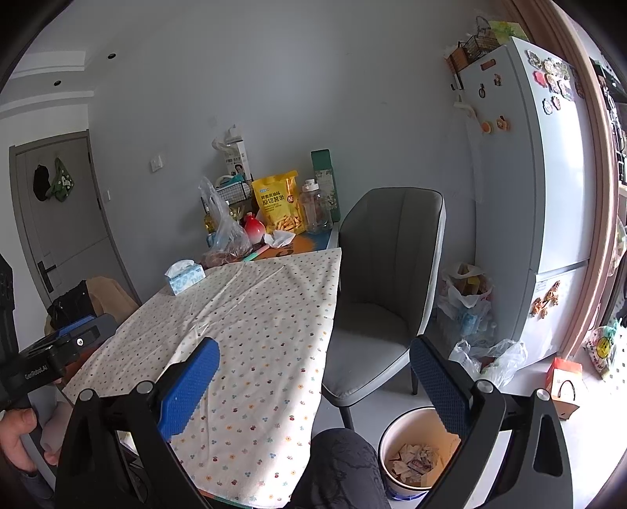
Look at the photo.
**Question:** What's the distance from my viewpoint to the chair near 392,274 in centimeters? Tell me briefly.
**Answer:** The depth is 87.5 centimetres.

**Question:** What's the distance between point 205,455 and the chair near 392,274 in centimeters? Tell me briefly.
**Answer:** About 81.7 centimetres, straight-line.

**Question:** Along the viewing direction, how far away is the glossy bin near 392,443 in centimeters? Tell me briefly.
**Answer:** 53.4 centimetres.

